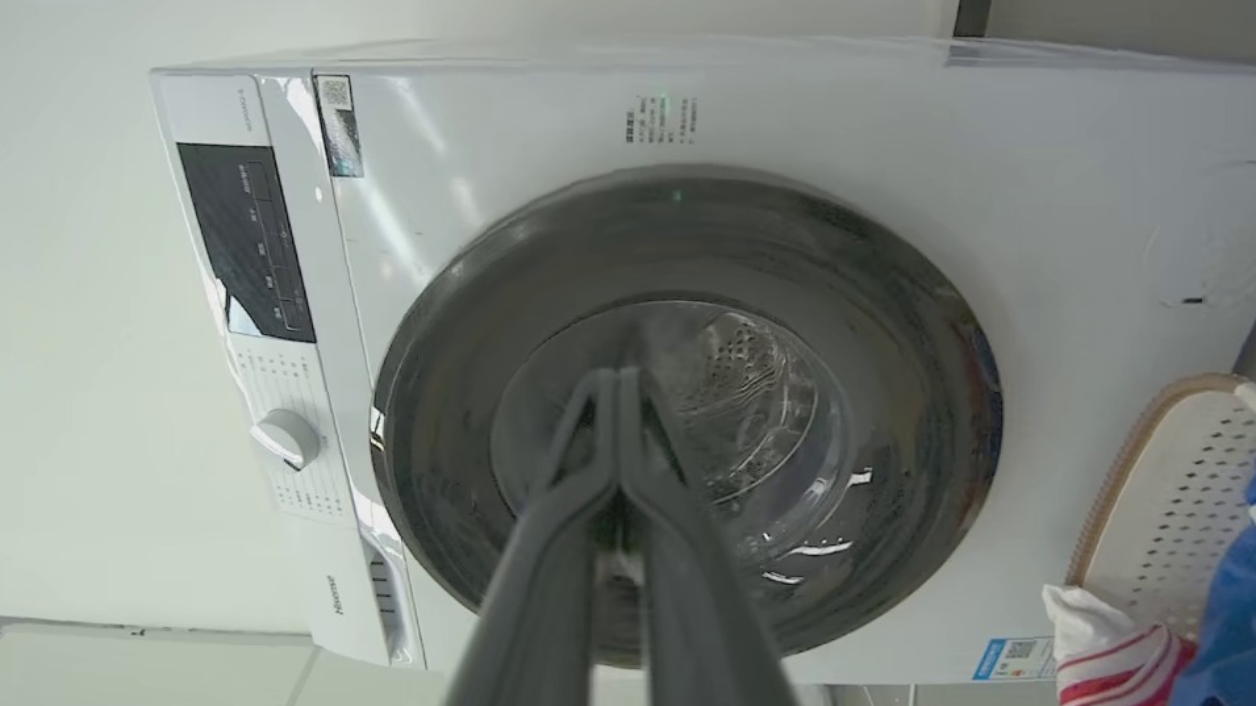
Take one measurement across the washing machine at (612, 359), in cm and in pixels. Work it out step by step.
Physical size: about 81.5 cm
Edges: (227, 356), (1233, 364)
Size in the image = sqrt((1233 - 227)^2 + (364 - 356)^2) = 1006 px
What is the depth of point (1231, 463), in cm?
45.7
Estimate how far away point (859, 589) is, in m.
0.573
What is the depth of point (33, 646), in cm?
156.9
